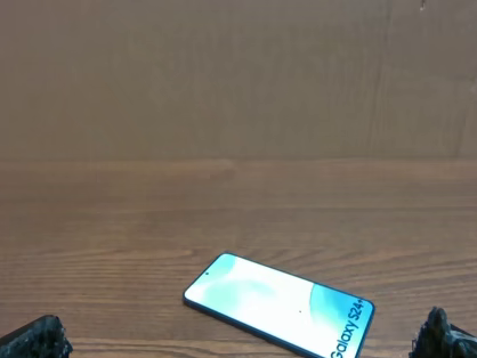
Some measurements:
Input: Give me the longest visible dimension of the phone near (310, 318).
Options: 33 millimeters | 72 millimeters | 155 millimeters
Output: 155 millimeters
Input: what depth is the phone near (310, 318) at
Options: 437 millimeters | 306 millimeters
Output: 306 millimeters
